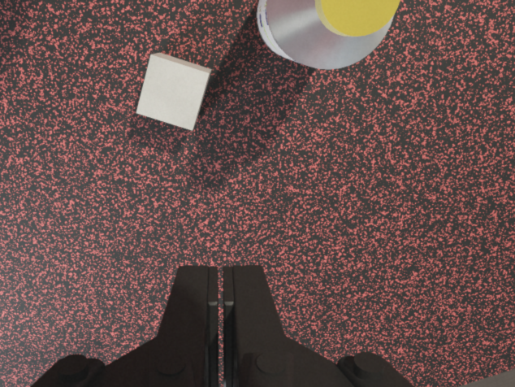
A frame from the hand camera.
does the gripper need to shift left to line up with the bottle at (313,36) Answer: No
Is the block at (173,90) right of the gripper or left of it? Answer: left
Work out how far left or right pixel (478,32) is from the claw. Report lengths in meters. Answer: right by 0.189
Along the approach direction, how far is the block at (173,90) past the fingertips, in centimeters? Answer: 22.3
